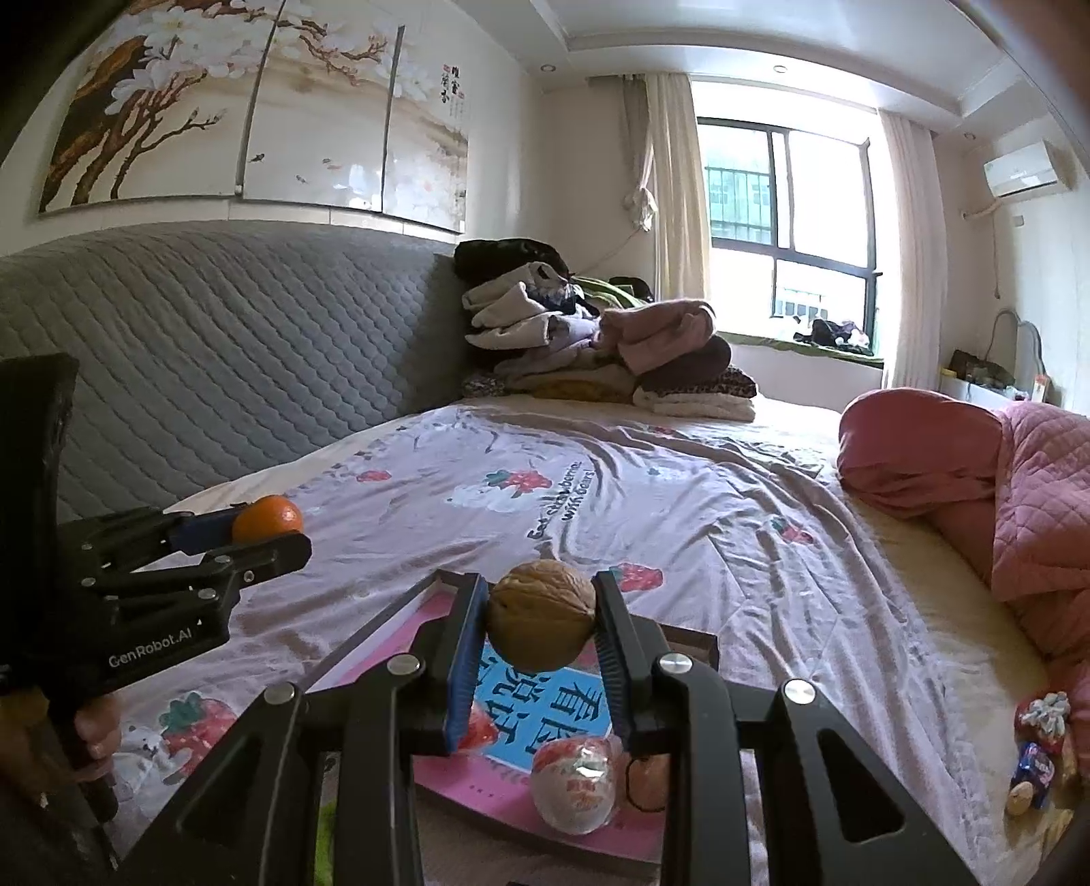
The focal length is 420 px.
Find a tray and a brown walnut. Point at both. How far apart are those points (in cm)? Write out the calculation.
Tray: pixel (689, 641), depth ≈ 34.6 cm
Brown walnut: pixel (542, 624), depth ≈ 9.8 cm
Difference in the image plane ≈ 17.7 cm
Depth difference = 34.6 - 9.8 = 24.8 cm
Distance = √(difference in the image plane² + depth difference²) = √(17.7² + 24.8²) = 30.5 cm
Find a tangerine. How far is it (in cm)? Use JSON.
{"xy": [268, 516], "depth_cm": 16.2}
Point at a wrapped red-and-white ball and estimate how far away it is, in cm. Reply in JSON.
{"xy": [576, 784], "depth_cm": 19.0}
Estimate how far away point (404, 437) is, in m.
0.895
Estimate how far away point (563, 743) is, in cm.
22.2
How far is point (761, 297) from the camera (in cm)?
277.3
